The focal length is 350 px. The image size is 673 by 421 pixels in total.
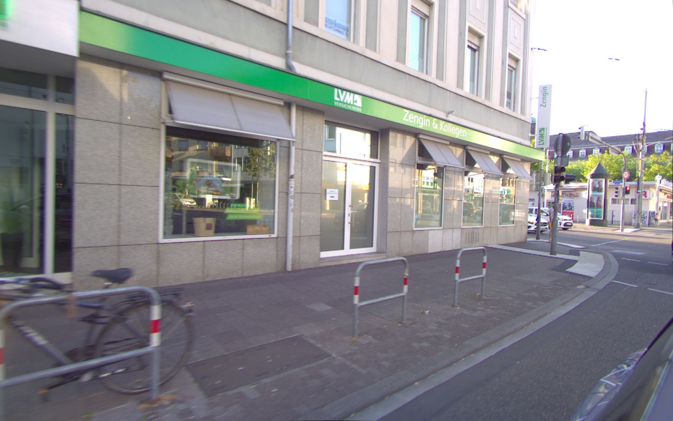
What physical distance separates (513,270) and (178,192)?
23.5 ft

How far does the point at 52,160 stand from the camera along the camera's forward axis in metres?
4.91

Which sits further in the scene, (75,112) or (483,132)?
(483,132)

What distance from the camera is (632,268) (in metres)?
8.61

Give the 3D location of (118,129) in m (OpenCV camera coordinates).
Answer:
(-3.14, -1.08, 5.12)

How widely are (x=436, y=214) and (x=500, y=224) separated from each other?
4037 millimetres

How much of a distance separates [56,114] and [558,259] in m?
11.7

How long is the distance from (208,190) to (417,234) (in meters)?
5.75

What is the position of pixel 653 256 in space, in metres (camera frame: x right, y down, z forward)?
(9.92, 1.50, 10.74)

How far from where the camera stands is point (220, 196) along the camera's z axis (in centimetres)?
650

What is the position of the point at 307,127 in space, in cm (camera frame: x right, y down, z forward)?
(-50, -158, 725)

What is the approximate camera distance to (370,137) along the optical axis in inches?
367

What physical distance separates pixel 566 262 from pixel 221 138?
966 centimetres

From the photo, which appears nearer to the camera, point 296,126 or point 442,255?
point 296,126

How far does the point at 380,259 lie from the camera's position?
858 cm

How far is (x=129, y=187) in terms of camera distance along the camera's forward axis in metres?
5.23

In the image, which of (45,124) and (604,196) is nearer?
(45,124)

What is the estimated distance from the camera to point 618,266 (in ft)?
28.8

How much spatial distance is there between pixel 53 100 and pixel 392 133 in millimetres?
6789

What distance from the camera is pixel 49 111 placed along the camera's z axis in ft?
15.9

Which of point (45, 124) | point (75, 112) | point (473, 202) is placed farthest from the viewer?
point (473, 202)

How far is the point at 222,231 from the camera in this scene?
6.77 metres

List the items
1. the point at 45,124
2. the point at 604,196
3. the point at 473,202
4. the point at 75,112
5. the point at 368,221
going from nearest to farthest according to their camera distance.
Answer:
1. the point at 75,112
2. the point at 45,124
3. the point at 368,221
4. the point at 473,202
5. the point at 604,196
